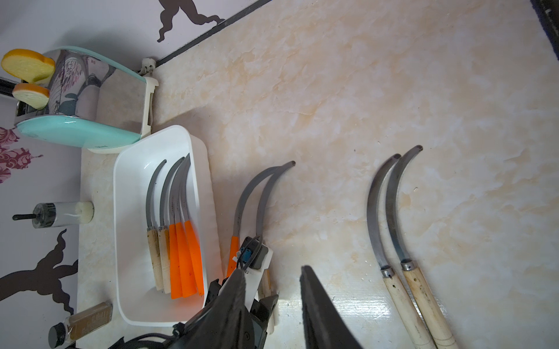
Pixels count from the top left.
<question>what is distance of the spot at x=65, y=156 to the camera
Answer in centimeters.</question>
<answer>67.7 cm</answer>
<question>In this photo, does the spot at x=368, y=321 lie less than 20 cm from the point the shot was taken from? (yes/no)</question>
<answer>no</answer>
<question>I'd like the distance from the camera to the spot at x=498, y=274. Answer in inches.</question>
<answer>10.0 in</answer>
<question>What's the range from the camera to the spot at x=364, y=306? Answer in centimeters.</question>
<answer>30.6 cm</answer>
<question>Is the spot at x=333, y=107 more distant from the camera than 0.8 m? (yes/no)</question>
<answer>no</answer>
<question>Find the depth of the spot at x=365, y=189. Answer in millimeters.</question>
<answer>327 mm</answer>
